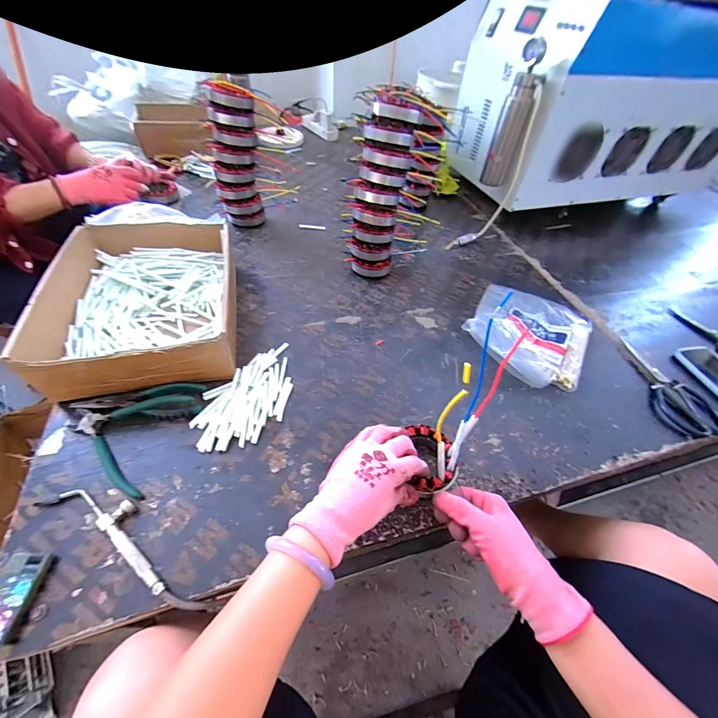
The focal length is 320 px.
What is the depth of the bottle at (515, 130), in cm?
75.3
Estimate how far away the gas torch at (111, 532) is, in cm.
33.7
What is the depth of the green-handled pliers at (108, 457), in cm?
39.4
